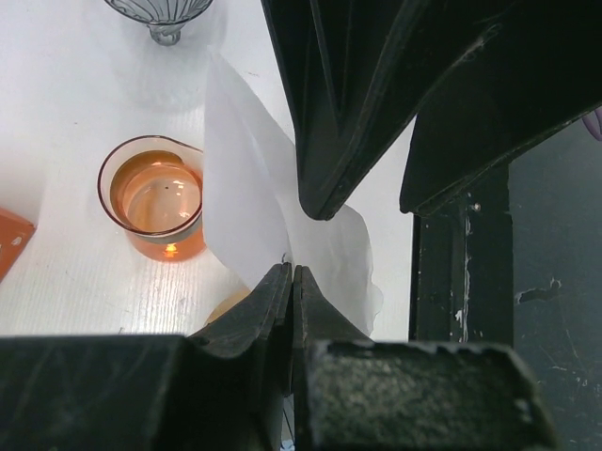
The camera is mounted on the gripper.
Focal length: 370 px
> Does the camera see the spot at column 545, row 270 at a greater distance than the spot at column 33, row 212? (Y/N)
Y
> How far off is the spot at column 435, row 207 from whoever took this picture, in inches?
5.4 inches
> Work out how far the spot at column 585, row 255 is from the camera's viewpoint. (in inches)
19.6 inches
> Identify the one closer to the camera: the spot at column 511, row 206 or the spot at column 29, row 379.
the spot at column 29, row 379
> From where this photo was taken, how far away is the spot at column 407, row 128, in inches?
18.2 inches
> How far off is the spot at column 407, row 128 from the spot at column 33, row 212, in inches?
16.5 inches
